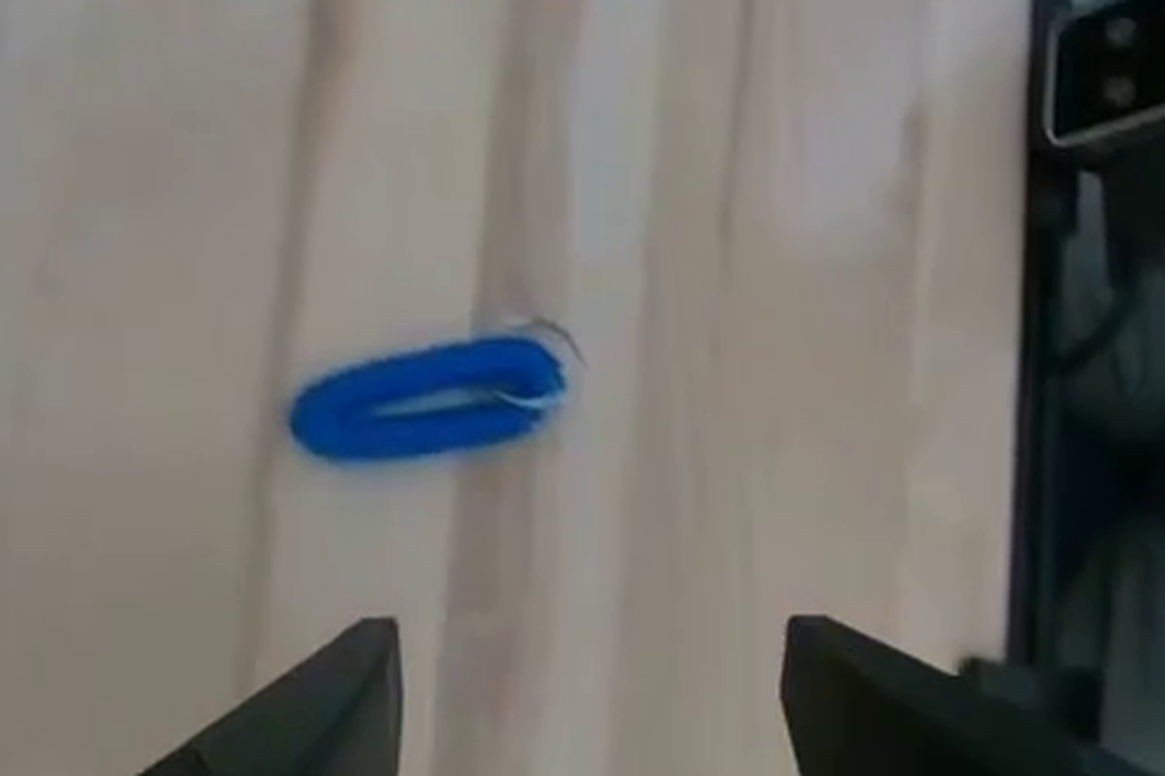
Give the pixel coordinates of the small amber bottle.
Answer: no small amber bottle in view
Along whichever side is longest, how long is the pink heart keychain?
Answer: pink heart keychain not visible
